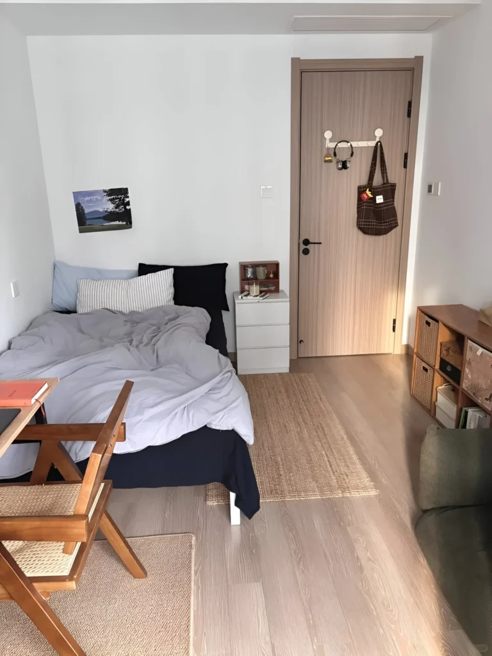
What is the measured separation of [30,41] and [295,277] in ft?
8.09

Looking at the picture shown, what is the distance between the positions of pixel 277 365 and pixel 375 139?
186 cm

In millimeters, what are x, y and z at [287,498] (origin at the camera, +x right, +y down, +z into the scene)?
(195, 802, 2189)

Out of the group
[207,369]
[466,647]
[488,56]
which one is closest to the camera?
[466,647]

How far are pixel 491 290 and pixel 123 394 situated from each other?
2276 millimetres

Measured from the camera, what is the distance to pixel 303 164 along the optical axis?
3.52 m

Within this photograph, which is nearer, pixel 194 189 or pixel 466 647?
pixel 466 647

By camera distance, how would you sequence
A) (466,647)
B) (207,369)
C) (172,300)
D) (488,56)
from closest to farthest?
1. (466,647)
2. (207,369)
3. (488,56)
4. (172,300)

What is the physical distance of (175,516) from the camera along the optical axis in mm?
2088

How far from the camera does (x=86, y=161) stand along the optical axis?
134 inches

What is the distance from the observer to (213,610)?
1.63m

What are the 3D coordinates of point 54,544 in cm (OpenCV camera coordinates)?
(-56, 64, 137)

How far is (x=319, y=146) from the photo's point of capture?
3486 millimetres

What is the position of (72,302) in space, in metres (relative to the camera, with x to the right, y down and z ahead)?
(-1.29, -0.19, 3.44)

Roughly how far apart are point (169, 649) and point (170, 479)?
58 centimetres

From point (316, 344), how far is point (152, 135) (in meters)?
2.06

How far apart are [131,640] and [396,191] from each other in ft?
11.0

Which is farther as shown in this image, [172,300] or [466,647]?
[172,300]

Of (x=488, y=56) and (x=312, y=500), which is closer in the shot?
(x=312, y=500)

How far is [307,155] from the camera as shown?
3.50 metres

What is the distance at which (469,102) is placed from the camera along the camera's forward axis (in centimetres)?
288

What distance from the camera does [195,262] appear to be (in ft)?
12.0

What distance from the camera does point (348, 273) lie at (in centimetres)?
376
